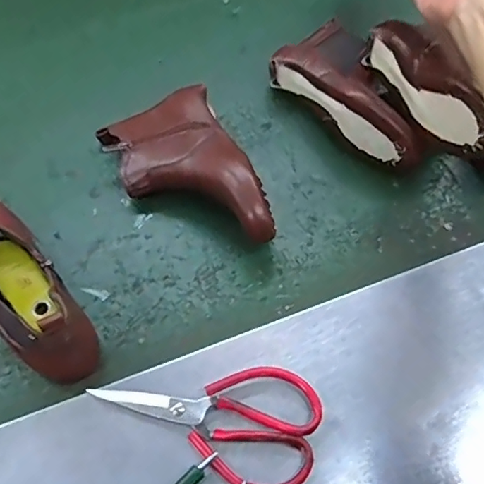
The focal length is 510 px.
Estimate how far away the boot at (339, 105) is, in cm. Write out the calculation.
Edge pixels: (282, 46), (426, 155)
Real span: about 22.6 cm
Span in the image = sqrt((426 - 282)^2 + (155 - 46)^2) = 181 px
Distance from the camera = focal length * real span / span in the image = 510 * 22.6 / 181 = 63.7 cm
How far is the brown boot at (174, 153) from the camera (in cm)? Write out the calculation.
Edge pixels: (181, 88), (266, 242)
Real span: about 19.9 cm
Span in the image = sqrt((266 - 181)^2 + (242 - 88)^2) = 176 px
Distance from the camera = focal length * real span / span in the image = 510 * 19.9 / 176 = 57.7 cm
